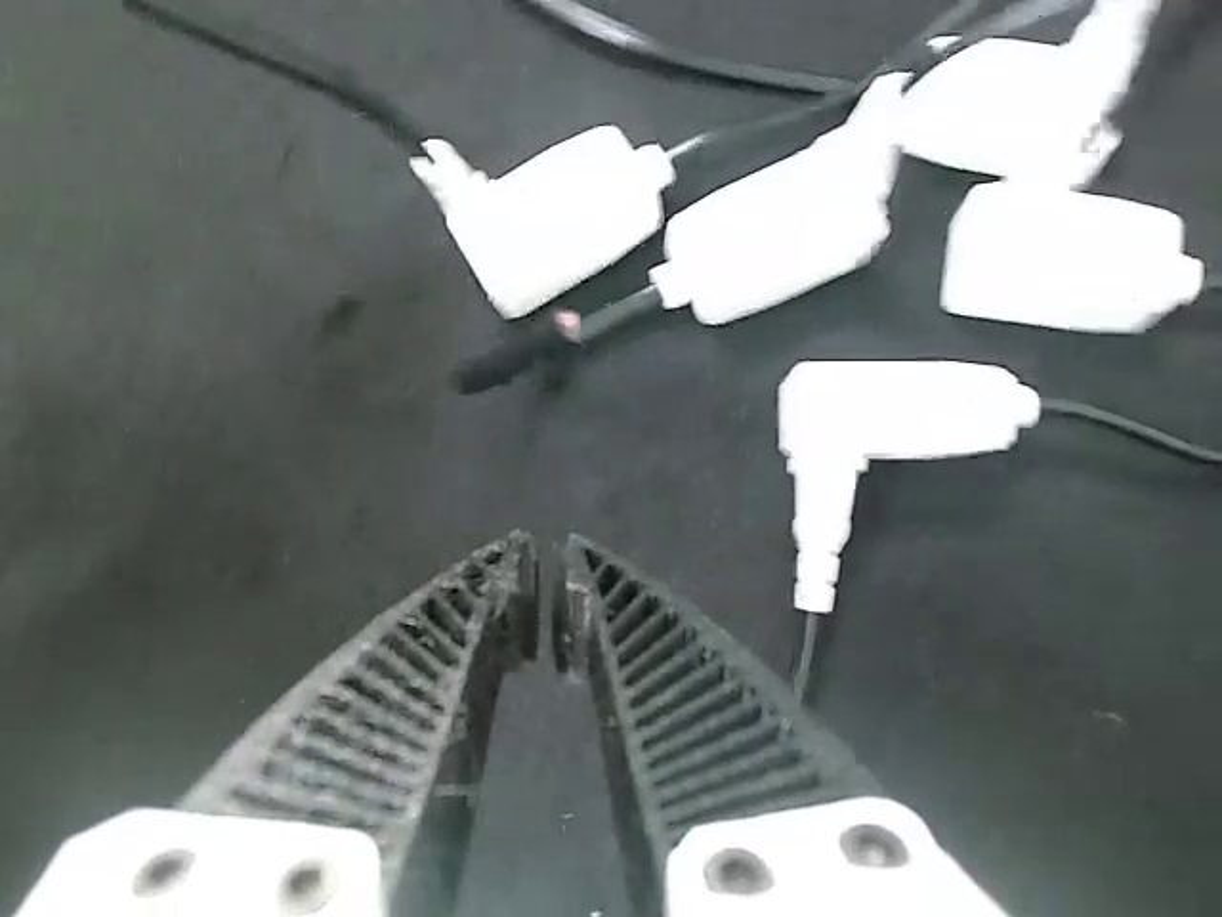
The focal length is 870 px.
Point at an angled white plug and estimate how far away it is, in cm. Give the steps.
Pixel: (1045, 256)
Endpoints: (1066, 329), (1084, 193)
Apparent size = sqrt((1084 - 1066)^2 + (329 - 193)^2) = 137 px
Actual size ≈ 3.3 cm
Depth = focal length * actual size / apparent size = 870 * 3.3 / 137 = 21.0 cm
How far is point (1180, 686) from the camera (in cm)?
20.3
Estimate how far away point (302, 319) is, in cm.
23.8
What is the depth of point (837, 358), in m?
0.226
